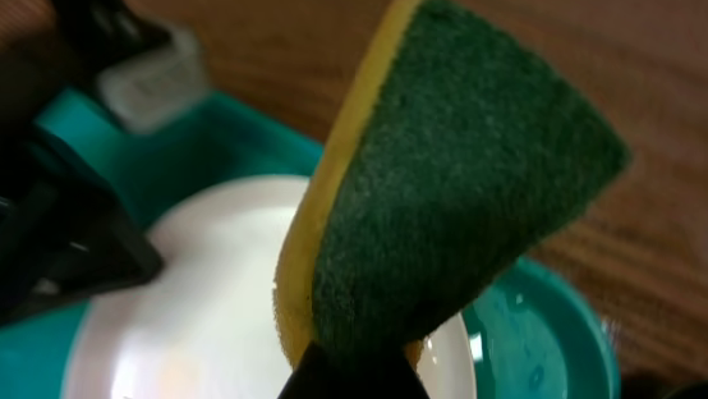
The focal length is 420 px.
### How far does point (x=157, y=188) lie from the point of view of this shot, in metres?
0.249 m.

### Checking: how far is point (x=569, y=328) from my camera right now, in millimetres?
175 mm.

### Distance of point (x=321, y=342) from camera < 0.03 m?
Nope.

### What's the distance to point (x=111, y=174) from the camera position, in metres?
0.259 m.

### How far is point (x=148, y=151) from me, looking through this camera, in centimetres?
26.0 cm.

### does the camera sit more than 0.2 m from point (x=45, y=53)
Nope.

